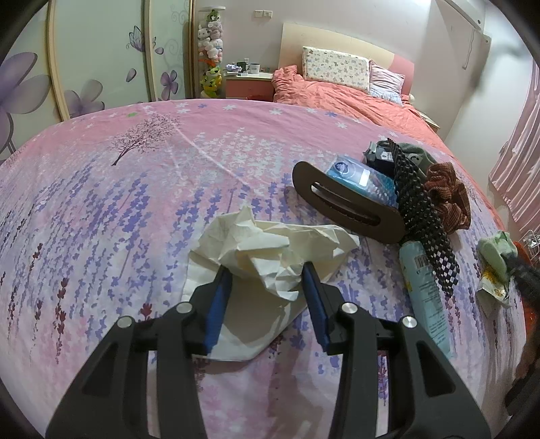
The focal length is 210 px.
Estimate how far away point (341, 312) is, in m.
0.071
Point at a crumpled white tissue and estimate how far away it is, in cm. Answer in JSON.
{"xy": [270, 250], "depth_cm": 10.5}
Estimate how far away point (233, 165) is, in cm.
20.2
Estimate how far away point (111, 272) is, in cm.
11.6
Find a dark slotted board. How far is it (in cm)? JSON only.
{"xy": [348, 203], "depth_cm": 15.7}
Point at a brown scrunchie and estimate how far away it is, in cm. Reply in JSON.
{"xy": [446, 196], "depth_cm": 14.5}
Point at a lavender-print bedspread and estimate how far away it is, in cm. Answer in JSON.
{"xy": [101, 203], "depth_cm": 15.4}
